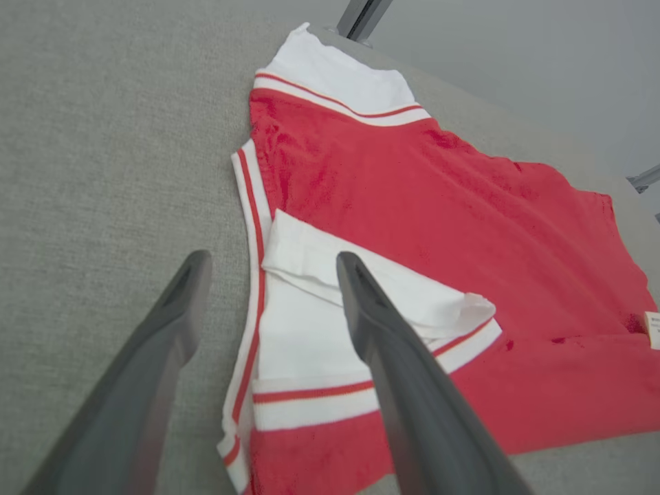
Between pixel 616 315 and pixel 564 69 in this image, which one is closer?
pixel 616 315

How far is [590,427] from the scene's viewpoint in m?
0.24

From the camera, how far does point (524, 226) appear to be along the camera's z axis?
0.981 feet

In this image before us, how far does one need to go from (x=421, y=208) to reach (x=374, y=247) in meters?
0.06

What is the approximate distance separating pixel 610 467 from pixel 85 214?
1.204 ft

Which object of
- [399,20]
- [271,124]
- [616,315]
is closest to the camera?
[271,124]

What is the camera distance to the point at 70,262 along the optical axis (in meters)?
0.13

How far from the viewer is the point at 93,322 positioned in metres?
0.13

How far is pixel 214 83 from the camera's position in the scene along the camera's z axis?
0.712 ft

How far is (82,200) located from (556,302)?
1.075 ft

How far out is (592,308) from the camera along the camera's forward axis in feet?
0.98

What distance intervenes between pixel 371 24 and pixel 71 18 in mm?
573

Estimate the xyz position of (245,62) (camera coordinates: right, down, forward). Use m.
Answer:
(-0.063, -0.139, 0.242)

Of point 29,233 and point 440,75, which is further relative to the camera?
point 440,75

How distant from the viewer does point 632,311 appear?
323mm

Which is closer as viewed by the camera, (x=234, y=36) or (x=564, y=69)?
(x=234, y=36)

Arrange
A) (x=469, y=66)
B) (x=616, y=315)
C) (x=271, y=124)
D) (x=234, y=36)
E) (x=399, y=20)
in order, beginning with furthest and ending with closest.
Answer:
1. (x=469, y=66)
2. (x=399, y=20)
3. (x=616, y=315)
4. (x=234, y=36)
5. (x=271, y=124)

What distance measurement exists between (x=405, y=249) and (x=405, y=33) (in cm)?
60.2

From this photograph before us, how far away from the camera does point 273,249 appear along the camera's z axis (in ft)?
0.56

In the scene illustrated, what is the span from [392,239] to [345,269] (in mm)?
131

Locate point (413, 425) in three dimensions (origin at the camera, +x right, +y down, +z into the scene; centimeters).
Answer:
(1.5, 3.2, 6.3)

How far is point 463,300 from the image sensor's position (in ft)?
0.70

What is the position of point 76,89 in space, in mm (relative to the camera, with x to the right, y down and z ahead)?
(-142, -90, 168)
